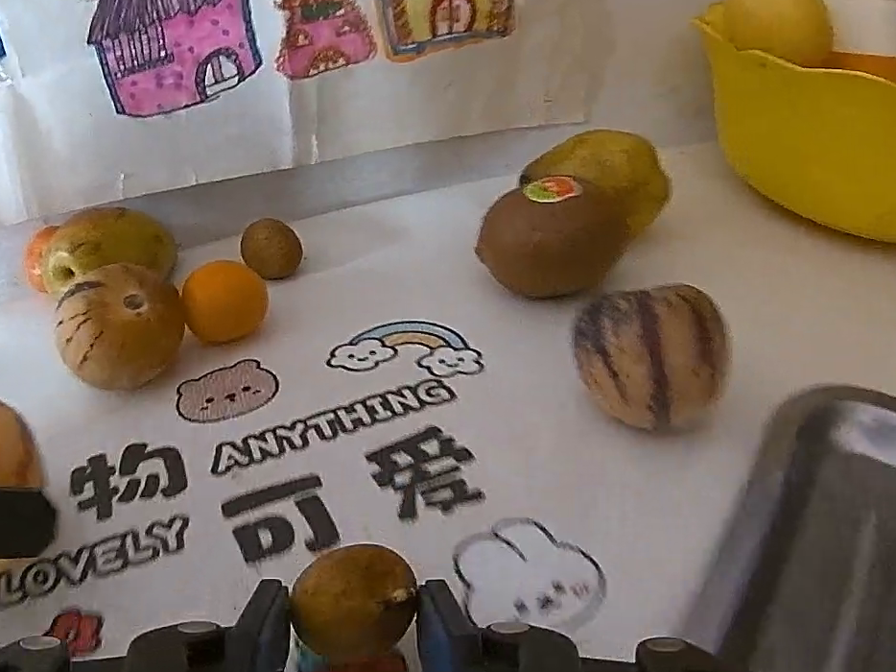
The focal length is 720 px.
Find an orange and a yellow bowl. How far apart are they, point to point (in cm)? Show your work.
Orange: at (224, 295), depth: about 27.3 cm
Yellow bowl: at (842, 148), depth: about 26.8 cm
Gap in the image plane: about 29.8 cm
Depth gap = 27.3 - 26.8 = 0.5 cm
Straight-line distance = sqrt(gap in the image plane^2 + depth gap^2) = sqrt(29.8^2 + 0.5^2) = 29.8 cm
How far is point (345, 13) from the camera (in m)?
0.304
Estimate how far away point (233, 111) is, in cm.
31.7
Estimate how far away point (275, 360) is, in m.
0.275
